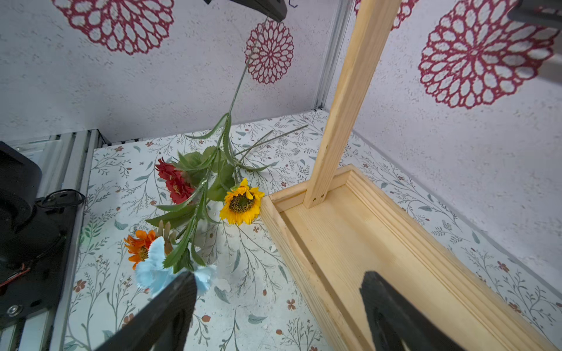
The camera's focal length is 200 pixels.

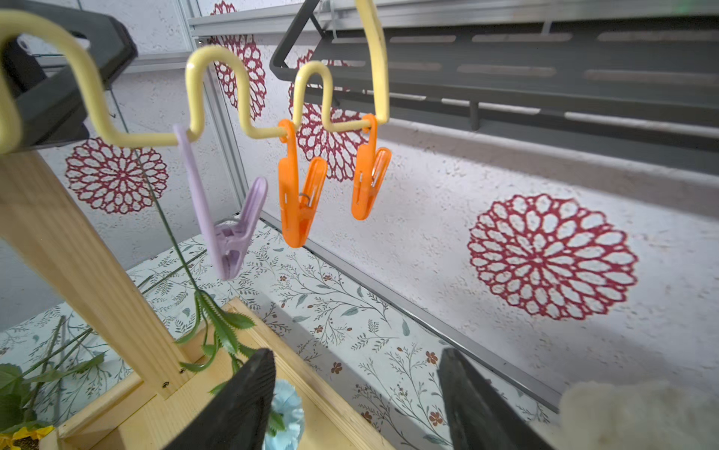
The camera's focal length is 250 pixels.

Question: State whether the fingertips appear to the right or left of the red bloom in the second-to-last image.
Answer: right

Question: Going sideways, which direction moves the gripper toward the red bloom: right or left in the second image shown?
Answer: right

